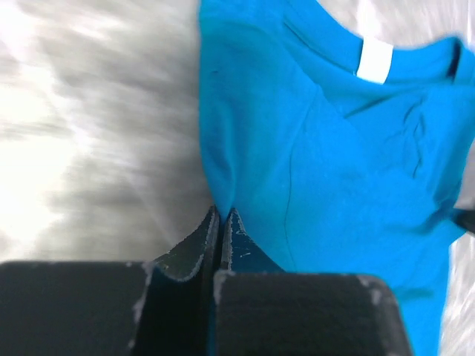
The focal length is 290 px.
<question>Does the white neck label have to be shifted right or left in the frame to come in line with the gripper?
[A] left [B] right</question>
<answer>[A] left</answer>
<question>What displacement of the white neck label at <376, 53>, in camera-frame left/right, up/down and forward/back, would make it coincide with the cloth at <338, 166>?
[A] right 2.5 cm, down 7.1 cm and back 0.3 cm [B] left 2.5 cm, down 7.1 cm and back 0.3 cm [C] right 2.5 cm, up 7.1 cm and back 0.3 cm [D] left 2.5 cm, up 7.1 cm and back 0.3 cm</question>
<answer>[B] left 2.5 cm, down 7.1 cm and back 0.3 cm</answer>
